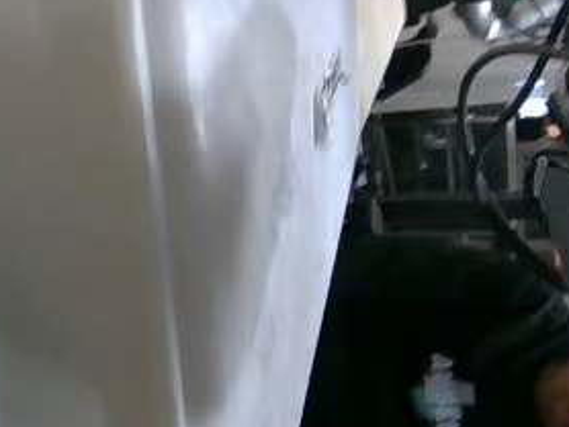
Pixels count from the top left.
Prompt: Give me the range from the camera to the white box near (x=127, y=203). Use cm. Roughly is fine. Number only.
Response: 7

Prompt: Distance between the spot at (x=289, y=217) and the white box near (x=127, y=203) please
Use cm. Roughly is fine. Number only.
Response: 5

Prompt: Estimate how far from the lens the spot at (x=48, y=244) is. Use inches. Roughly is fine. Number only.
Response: 3

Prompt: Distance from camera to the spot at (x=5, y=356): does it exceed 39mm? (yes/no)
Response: Yes

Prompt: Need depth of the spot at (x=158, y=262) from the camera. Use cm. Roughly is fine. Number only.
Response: 7

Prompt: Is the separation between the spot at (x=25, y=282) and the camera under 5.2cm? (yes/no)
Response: No

